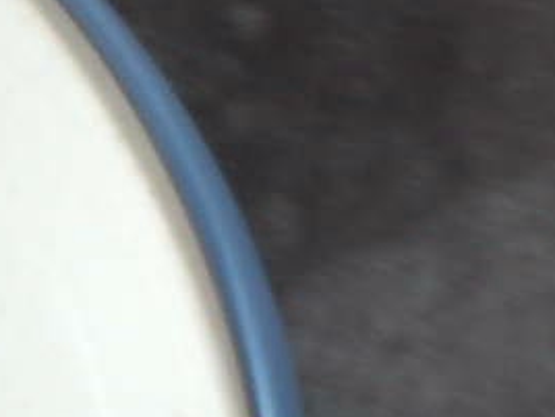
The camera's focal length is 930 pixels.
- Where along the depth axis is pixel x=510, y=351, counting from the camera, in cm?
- Roughly 18.2cm
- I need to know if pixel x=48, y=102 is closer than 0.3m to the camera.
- Yes
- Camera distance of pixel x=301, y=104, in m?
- Roughly 0.203m
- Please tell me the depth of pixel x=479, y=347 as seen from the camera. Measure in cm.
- Roughly 18.5cm
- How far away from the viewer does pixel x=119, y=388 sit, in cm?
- Roughly 14.7cm
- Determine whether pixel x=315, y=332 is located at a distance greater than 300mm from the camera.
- No
